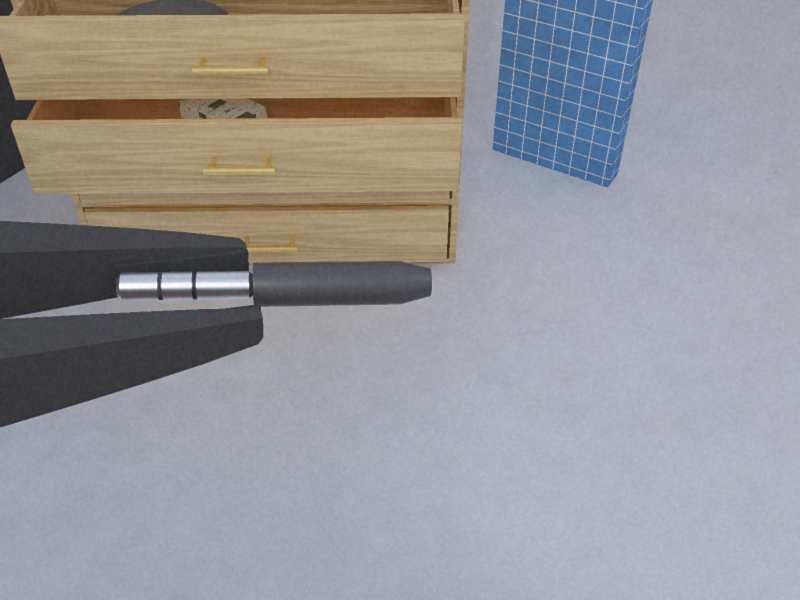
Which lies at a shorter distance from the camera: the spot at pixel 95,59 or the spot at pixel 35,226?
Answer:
spot at pixel 35,226
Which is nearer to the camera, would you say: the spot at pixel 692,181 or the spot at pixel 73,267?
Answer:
spot at pixel 73,267
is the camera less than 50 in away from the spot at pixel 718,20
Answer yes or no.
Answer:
no
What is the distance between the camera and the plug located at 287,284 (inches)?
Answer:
7.9
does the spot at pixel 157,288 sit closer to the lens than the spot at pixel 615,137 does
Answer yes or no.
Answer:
yes
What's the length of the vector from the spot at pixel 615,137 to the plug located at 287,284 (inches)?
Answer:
64.5
